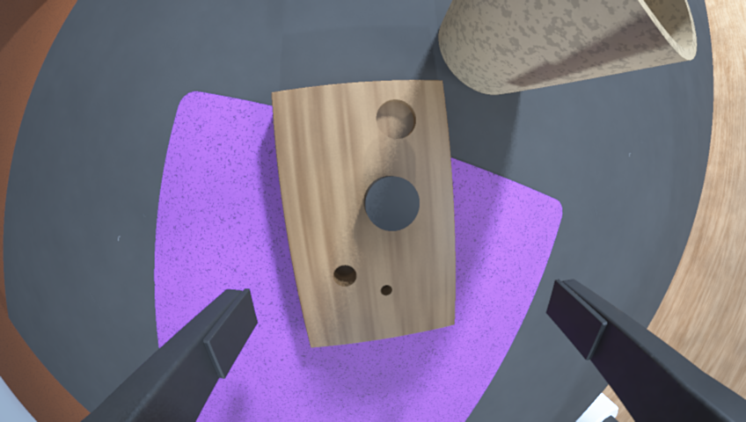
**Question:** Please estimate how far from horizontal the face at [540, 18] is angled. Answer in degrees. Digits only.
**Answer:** 87

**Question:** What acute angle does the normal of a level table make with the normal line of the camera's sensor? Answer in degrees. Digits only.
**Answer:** 12

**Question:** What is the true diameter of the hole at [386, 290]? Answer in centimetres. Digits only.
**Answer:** 0.6

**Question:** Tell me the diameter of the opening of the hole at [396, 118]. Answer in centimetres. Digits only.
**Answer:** 1.9

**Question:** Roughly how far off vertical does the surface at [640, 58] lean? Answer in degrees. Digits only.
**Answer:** 0

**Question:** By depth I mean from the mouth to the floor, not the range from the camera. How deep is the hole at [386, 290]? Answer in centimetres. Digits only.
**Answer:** 1.0

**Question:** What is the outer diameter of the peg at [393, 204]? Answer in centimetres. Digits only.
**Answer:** 2.4

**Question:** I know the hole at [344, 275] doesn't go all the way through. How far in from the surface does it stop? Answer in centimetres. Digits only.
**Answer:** 1.4

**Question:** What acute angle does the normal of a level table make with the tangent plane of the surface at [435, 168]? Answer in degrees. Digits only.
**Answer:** 90

